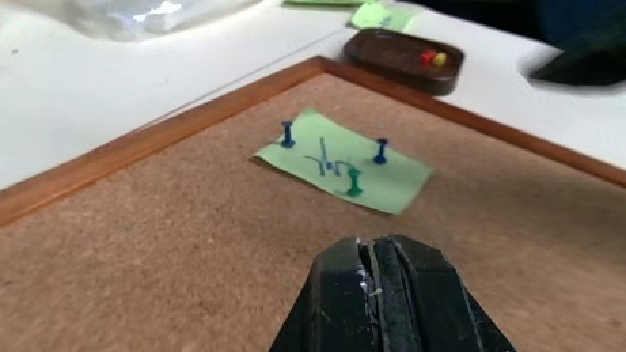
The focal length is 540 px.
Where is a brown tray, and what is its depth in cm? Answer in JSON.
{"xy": [405, 59], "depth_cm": 42.0}
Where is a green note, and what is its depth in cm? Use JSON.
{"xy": [344, 162], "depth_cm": 27.0}
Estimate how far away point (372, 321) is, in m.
0.068
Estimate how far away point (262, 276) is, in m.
0.197
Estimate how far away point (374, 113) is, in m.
0.329
